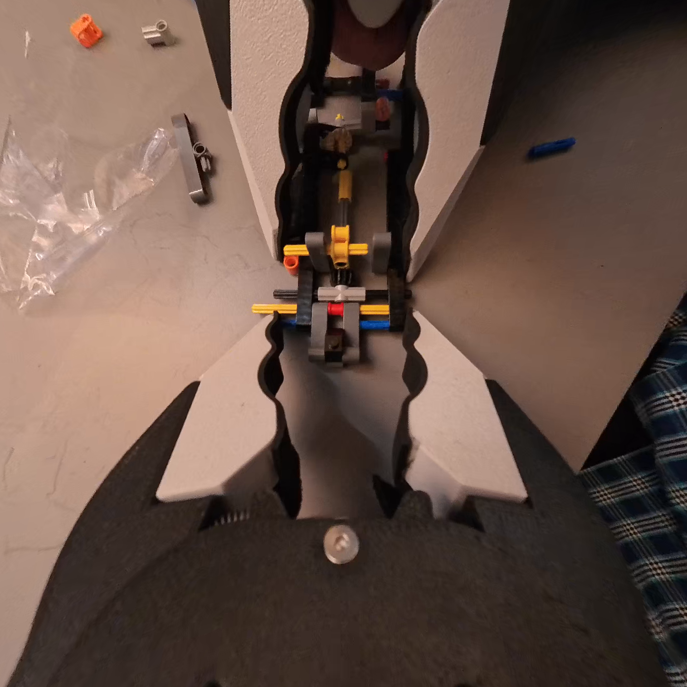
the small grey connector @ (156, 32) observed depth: 17.4 centimetres.
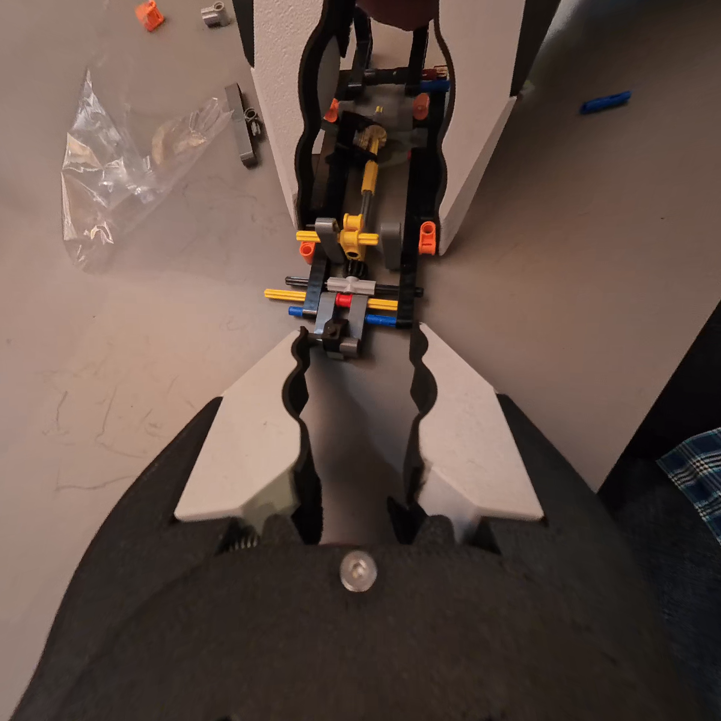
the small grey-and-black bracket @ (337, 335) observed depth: 13.5 centimetres.
